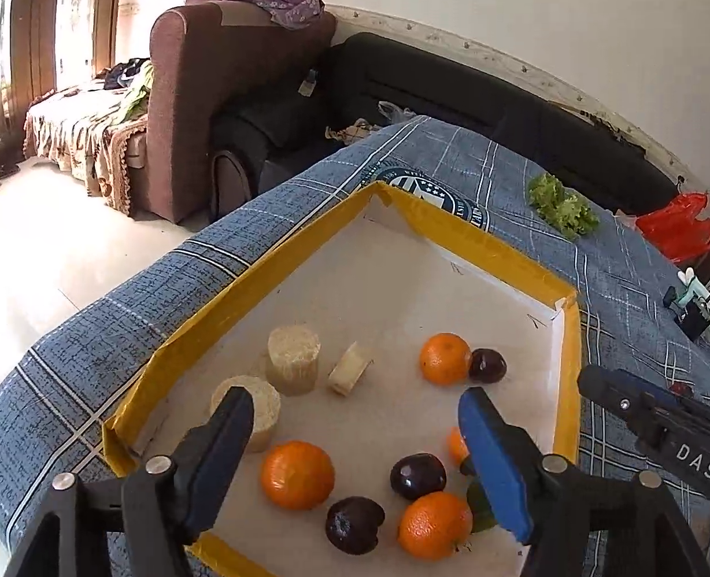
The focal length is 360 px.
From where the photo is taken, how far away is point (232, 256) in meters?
0.26

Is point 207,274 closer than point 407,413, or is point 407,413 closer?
point 407,413

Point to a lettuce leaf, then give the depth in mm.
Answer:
(560, 204), 522 mm

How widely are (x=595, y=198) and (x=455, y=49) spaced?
95.0 cm

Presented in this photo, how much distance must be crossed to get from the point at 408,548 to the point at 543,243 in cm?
41.3

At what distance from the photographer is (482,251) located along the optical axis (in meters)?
0.33

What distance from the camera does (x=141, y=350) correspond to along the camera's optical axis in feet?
0.61

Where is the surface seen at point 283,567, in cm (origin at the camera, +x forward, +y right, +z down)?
(13.0, -3.5, 13.4)

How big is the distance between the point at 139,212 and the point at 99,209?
9.51 inches

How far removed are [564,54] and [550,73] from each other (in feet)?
0.43

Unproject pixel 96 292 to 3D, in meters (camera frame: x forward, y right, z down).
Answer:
(1.060, -0.953, 0.009)

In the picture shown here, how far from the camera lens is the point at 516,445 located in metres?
0.08

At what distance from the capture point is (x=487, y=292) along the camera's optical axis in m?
0.32

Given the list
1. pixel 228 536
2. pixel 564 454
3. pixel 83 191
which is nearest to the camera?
pixel 228 536

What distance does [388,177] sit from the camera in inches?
16.78

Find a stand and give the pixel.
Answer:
[700, 307]

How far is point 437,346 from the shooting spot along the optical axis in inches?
8.85

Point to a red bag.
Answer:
(679, 226)

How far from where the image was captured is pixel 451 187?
18.32 inches

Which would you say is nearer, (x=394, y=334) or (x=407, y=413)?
(x=407, y=413)
